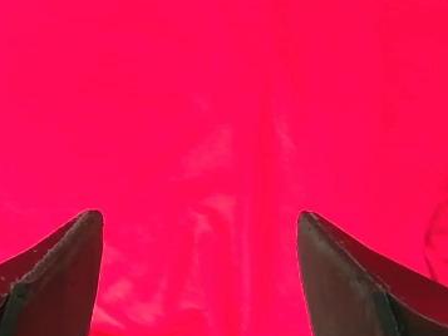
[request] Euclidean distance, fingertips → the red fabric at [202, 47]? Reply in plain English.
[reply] I estimate 21.6 cm.
